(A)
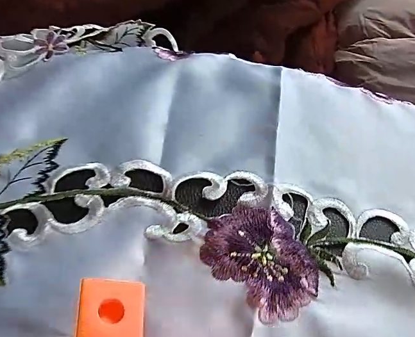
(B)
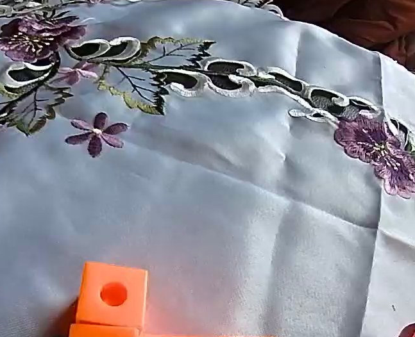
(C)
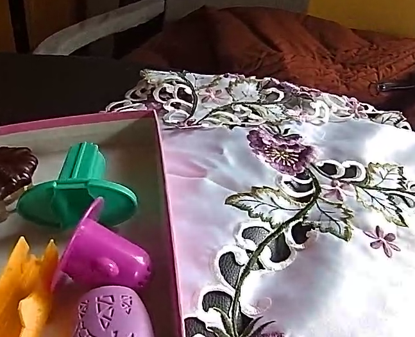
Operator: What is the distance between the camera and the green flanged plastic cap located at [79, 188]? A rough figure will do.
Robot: Approx. 23 cm
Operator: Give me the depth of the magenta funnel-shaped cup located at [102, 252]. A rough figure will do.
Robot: Approx. 18 cm
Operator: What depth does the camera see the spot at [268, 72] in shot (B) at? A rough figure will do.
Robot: Approx. 24 cm
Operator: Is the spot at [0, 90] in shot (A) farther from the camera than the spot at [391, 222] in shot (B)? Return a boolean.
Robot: True
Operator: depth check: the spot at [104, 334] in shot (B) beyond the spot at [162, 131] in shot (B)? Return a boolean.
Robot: False
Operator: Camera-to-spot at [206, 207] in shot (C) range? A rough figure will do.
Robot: Approx. 27 cm
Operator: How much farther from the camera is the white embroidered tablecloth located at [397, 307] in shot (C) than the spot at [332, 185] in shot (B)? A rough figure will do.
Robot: 3 cm
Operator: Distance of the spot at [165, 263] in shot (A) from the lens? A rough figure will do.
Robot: Approx. 17 cm
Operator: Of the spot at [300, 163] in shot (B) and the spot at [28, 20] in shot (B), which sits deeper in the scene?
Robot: The spot at [28, 20] in shot (B)
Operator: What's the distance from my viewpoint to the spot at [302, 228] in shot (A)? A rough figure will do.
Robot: Approx. 19 cm
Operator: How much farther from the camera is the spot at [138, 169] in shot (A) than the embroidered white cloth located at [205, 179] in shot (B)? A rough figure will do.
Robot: 4 cm
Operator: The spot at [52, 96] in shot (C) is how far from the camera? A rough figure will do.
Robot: Approx. 44 cm
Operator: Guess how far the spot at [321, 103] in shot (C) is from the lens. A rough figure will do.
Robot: Approx. 42 cm
